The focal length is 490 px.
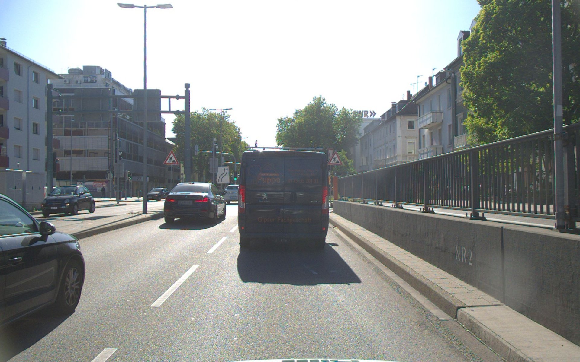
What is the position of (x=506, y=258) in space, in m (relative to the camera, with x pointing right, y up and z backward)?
(2.41, -0.88, -5.55)

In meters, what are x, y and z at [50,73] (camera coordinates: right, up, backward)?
(-28.42, 11.60, -56.71)

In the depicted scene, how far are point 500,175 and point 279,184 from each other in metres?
5.03

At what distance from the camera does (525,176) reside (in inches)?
229

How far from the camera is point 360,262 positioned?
9.36 m

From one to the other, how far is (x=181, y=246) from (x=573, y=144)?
8822mm

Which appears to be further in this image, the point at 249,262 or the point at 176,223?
the point at 176,223

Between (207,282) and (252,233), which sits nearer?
(207,282)

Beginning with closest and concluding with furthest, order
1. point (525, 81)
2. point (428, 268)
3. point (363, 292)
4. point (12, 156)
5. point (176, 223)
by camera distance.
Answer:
point (363, 292), point (428, 268), point (176, 223), point (525, 81), point (12, 156)

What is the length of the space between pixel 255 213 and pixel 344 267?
2548 mm

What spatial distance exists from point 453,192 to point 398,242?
2.76 metres

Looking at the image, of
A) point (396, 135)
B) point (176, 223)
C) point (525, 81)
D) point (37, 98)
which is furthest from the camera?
point (396, 135)

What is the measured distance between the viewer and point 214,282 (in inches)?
292

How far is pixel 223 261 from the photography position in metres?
9.42

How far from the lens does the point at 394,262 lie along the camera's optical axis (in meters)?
8.70

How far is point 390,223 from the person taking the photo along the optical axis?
37.2 feet

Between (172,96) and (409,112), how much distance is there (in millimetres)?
48134

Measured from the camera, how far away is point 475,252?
253 inches

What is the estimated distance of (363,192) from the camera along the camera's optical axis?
56.2ft

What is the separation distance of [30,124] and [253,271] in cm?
5297

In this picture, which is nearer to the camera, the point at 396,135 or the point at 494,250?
the point at 494,250

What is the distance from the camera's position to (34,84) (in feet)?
177

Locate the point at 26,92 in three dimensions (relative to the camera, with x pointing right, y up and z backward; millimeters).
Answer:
(-28669, 8769, -52087)
